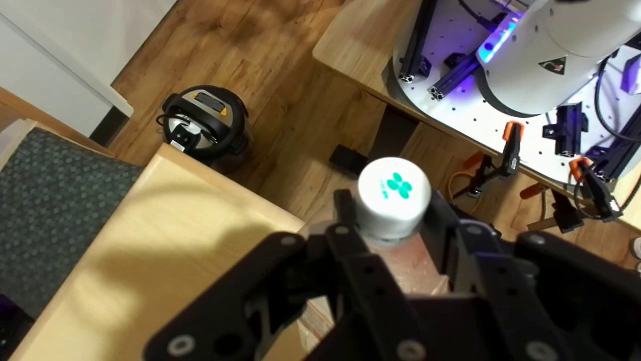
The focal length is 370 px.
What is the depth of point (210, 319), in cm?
8.6
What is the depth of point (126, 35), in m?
1.465
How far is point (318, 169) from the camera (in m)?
1.454
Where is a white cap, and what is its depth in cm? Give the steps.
Pixel: (393, 195)
Edges: (379, 241), (402, 158)
Size in pixels = √((402 - 379)² + (241 - 158)²) = 86 px
Actual size ≈ 3.7 cm
Depth = focal length · actual size / size in pixels = 370 · 3.7 / 86 = 15.9 cm
